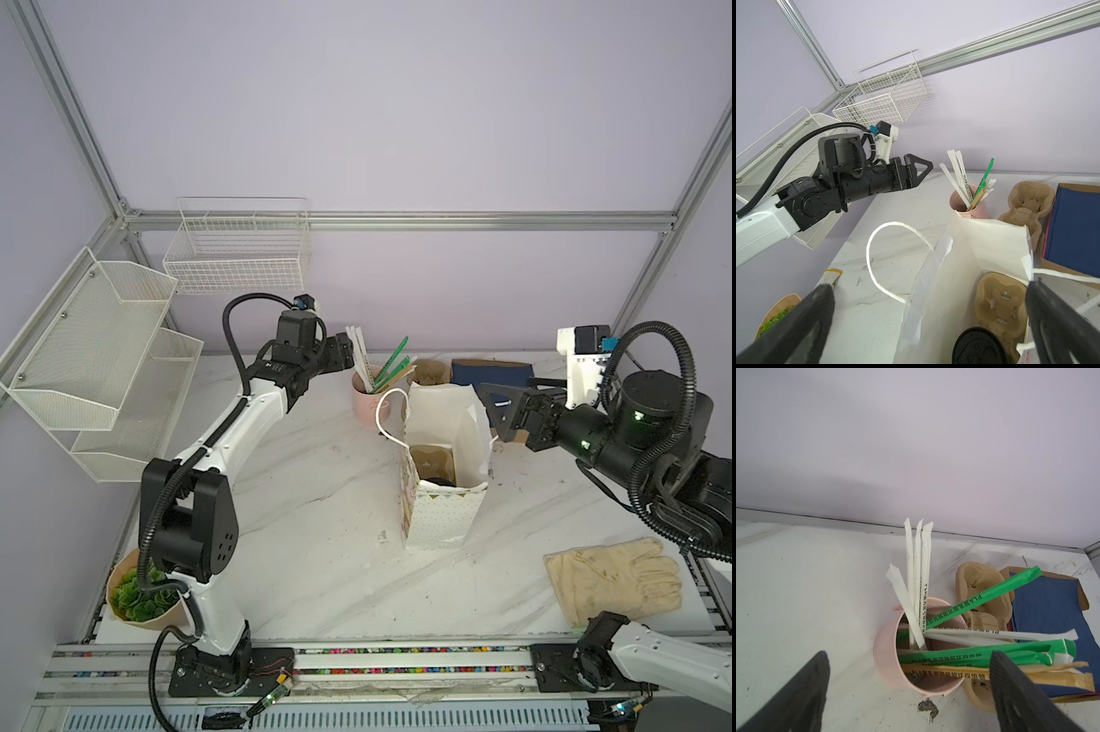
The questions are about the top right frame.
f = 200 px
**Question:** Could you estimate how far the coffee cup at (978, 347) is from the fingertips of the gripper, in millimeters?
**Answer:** 314 millimeters from the fingertips.

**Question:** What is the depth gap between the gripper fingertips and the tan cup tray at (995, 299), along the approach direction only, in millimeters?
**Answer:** Around 226 millimeters to go.

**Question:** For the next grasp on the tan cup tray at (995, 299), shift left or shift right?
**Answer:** The tan cup tray at (995, 299)? right.

